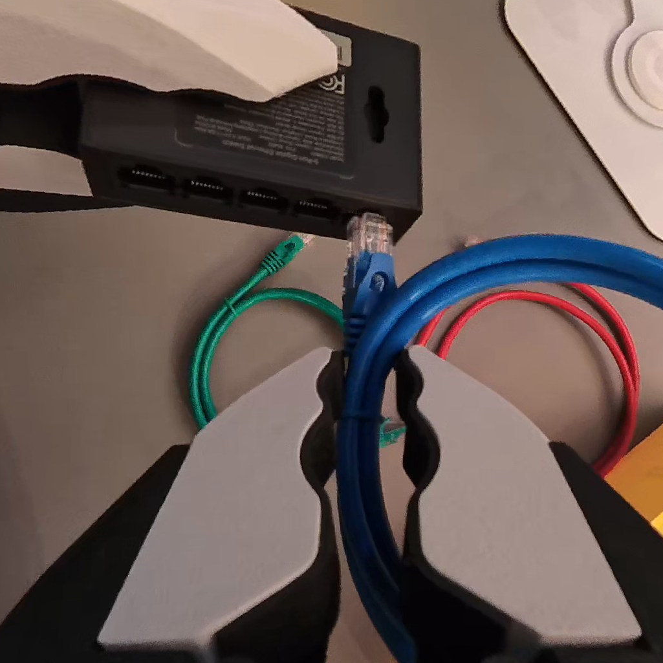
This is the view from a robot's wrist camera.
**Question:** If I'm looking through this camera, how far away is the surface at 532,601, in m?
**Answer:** 0.062m

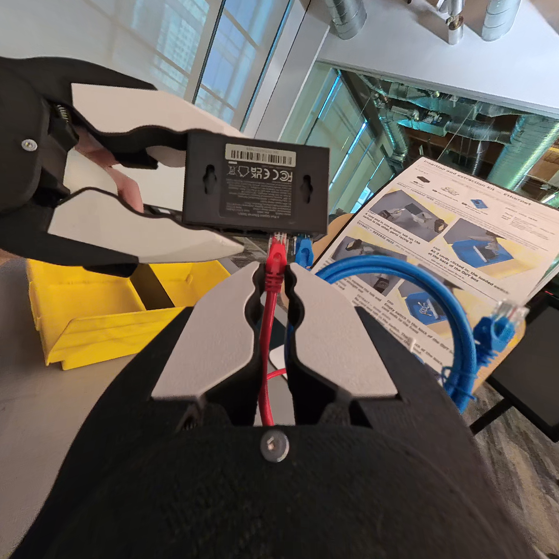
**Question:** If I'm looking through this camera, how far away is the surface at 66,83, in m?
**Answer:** 0.119m

